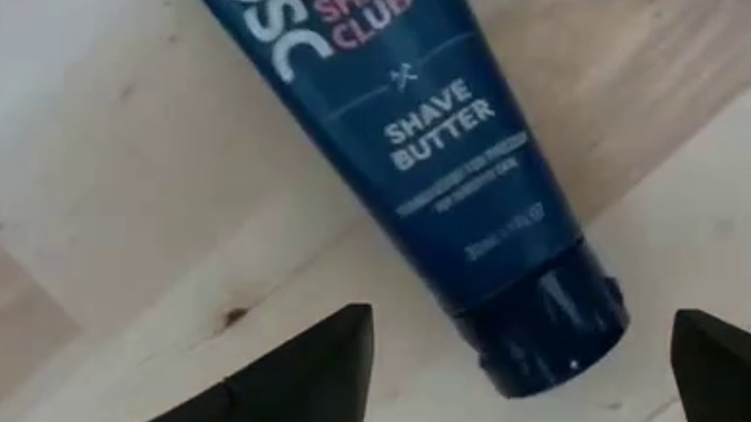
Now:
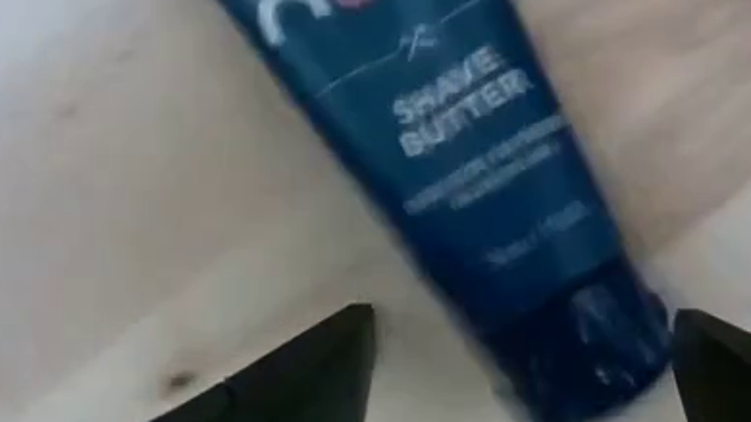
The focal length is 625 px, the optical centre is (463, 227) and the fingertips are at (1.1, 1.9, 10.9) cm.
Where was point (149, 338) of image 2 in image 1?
[204, 282]
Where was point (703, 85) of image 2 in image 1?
[666, 33]
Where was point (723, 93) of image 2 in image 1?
[683, 39]
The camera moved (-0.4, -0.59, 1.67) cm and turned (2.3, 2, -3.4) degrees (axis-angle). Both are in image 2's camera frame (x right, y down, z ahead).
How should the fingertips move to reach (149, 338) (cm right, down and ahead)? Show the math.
Same point in image 1: (204, 282)
Lens distortion: small
Without the rotation = (204, 282) rotated by (-2.3, -2, 3.4) degrees = (173, 292)
Parallax in y = 292 − 338 = -46 px
Pixels from centre = 292 − 227 = 65 px
Depth = (focal length × move down − pixels from centre × move ahead) / parallax = (625 × (-0.59) − 65 × 1.67) / (-46) = (-368.75 − 108.55) / (-46) = -477.3 / (-46) = 10.4 cm
Right of the camera = (x − centre x) × depth / focal length = (149 − 463) × 10.4 / 625 = -5.2 cm
Down from the camera = (y − centre y) × depth / focal length = (338 − 227) × 10.4 / 625 = 1.8 cm
Offset = (right, down, depth) − fingertips = (-5.2, 1.8, 10.4) − (1.1, 1.9, 10.9) = (-6.3, -0.1, -0.5) cm
Between the fingers? no
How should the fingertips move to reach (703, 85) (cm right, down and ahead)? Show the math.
Same point in image 1: (666, 33)
Lens distortion: small
Without the rotation = (666, 33) rotated by (-2.3, -2, 3.4) degrees = (650, 74)
Parallax in x = 650 − 703 = -53 px
Pixels from centre = 650 − 463 = 187 px
Depth = (focal length × move right − pixels from centre × move ahead) / parallax = (625 × (-0.4) − 187 × 1.67) / (-53) = (-250 − 312.29) / (-53) = -562.29 / (-53) = 10.6 cm
Right of the camera = (x − centre x) × depth / focal length = (703 − 463) × 10.6 / 625 = 4.1 cm
Down from the camera = (y − centre y) × depth / focal length = (85 − 227) × 10.6 / 625 = -2.4 cm
Offset = (right, down, depth) − fingertips = (4.1, -2.4, 10.6) − (1.1, 1.9, 10.9) = (3.0, -4.3, -0.3) cm
Between the fingers? no
